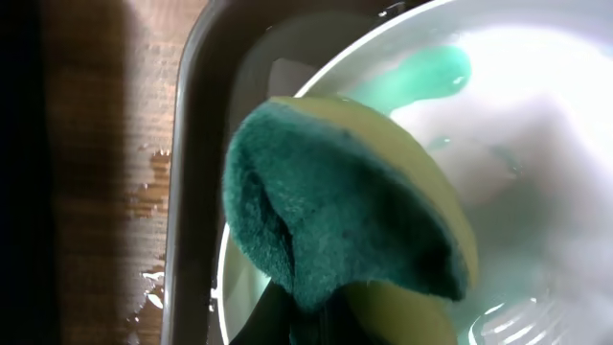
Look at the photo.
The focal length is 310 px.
Could you estimate how far pixel x=79, y=146 is from the camera?
Options: 11 cm | 19 cm
11 cm
Compute the depth of pixel x=405, y=57 in camera coordinates.
Options: 6 cm | 22 cm | 15 cm | 10 cm
10 cm
Could you check if pixel x=70, y=108 is closer to the camera than 20 cm?
Options: Yes | No
Yes
Need depth of pixel x=462, y=303 from the camera.
Options: 12 cm | 4 cm | 2 cm | 7 cm
12 cm
